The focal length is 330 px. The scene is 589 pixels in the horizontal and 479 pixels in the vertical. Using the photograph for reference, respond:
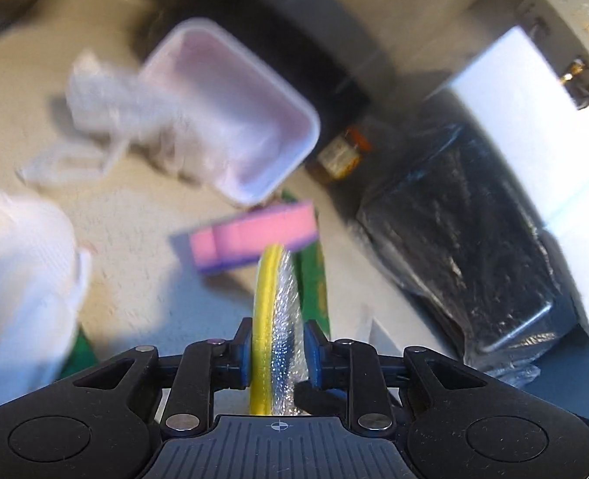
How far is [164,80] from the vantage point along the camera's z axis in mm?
266

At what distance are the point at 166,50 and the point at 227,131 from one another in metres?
0.10

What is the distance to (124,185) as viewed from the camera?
203 millimetres

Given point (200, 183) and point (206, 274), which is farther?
point (200, 183)

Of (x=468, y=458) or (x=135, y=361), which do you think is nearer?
(x=468, y=458)

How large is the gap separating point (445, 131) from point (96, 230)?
18.57 inches

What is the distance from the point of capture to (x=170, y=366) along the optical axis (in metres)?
0.08

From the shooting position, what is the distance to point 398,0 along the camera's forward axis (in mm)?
487

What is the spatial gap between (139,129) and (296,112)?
0.478ft

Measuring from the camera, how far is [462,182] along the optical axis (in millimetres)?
438

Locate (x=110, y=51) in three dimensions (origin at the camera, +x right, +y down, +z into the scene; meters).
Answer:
(-0.225, -0.237, 0.307)

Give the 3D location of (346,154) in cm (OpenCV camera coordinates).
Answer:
(9.0, -14.4, 53.5)

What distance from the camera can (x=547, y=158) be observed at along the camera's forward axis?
362 millimetres

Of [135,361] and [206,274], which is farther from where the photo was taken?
[206,274]

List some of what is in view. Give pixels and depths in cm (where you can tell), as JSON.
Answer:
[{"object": "plastic-wrapped black box", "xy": [460, 240], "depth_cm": 46.2}, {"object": "round scrubber", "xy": [277, 301]}]

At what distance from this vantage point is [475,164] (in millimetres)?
423

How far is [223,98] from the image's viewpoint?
29.2 centimetres

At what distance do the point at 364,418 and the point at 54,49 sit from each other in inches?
15.22
